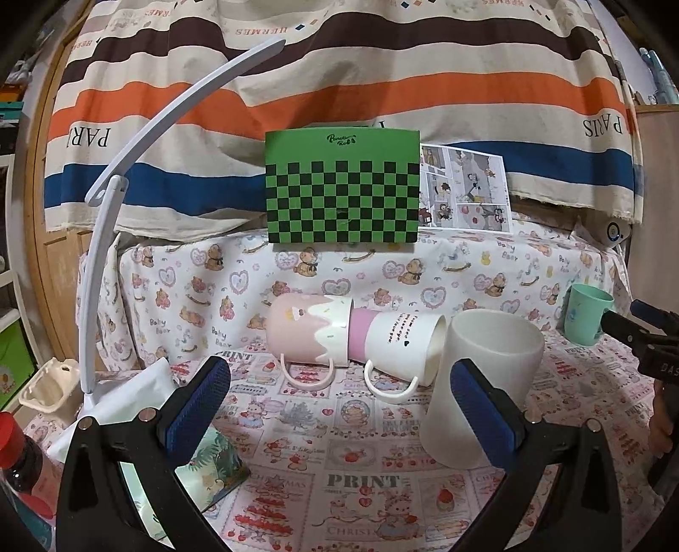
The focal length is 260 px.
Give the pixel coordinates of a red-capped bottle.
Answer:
[17, 459]

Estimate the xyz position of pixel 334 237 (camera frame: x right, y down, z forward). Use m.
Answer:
(-0.004, -0.052, 0.291)

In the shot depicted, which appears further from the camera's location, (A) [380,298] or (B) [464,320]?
(A) [380,298]

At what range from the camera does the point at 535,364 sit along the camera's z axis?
0.12 metres

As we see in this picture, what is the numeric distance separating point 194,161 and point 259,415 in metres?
0.33

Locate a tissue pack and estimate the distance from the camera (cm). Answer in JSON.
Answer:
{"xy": [212, 467], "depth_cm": 11.9}

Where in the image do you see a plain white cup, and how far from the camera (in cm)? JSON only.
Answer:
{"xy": [499, 354], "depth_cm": 12.7}

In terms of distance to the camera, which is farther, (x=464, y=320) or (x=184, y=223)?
(x=184, y=223)

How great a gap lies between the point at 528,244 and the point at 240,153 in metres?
0.44

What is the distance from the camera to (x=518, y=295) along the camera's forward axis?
0.32 meters

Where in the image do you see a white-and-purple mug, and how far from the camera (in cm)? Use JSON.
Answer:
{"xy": [401, 348], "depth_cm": 24.2}

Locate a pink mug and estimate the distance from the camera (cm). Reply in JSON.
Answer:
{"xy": [308, 336], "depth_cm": 26.6}

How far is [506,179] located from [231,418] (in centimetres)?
56.5

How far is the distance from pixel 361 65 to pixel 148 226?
15.16 inches

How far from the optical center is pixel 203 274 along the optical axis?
0.33 metres

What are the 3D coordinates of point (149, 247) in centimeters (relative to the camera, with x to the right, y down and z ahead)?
(-29.1, -5.6, 32.3)

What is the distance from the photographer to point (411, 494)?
13.7 cm

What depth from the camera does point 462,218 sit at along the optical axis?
1.283 feet

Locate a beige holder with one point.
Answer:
(49, 391)

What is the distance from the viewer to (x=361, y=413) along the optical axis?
0.23 m

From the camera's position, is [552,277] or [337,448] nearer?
[337,448]

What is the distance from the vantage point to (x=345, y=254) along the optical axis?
31.1 cm

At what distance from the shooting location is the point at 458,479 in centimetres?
14.2
